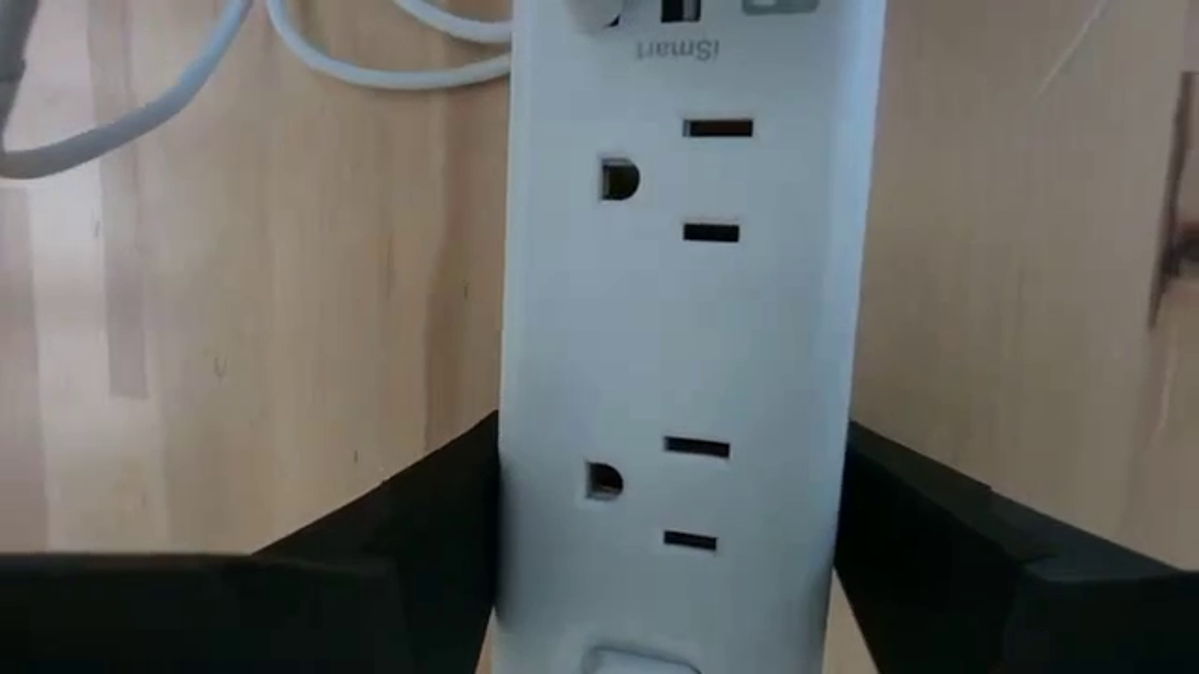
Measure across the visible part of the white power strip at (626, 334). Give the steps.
Actual size ≈ 4.6 cm
Opposite edges: (502, 330), (854, 342)
Apparent size = √((854 - 502)² + (342 - 330)²) = 352 px
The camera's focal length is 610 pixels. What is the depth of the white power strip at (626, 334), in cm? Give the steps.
Distance from the camera = focal length · actual size / apparent size = 610 · 4.6 / 352 = 8.0 cm
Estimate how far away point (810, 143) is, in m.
0.070
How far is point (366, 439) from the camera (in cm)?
14.2
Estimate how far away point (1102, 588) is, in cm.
5.3
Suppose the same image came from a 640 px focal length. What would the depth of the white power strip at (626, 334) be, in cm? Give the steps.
Distance from the camera = focal length · actual size / apparent size = 640 · 4.6 / 352 = 8.4 cm
